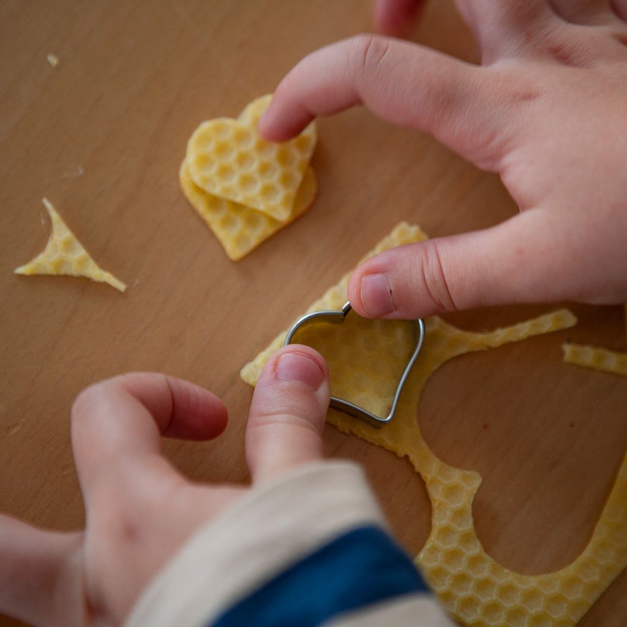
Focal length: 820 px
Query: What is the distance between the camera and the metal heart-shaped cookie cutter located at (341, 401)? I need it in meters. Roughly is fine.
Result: Roughly 0.18 m
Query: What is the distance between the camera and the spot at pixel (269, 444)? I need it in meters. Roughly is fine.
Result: Roughly 0.16 m
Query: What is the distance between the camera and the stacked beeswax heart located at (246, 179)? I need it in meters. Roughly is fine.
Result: Roughly 0.20 m
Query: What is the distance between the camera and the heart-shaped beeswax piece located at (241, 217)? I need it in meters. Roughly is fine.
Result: Roughly 0.20 m
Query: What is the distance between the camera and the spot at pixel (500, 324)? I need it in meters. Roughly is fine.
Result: Roughly 0.20 m
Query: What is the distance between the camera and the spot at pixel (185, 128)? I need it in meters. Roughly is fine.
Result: Roughly 0.20 m
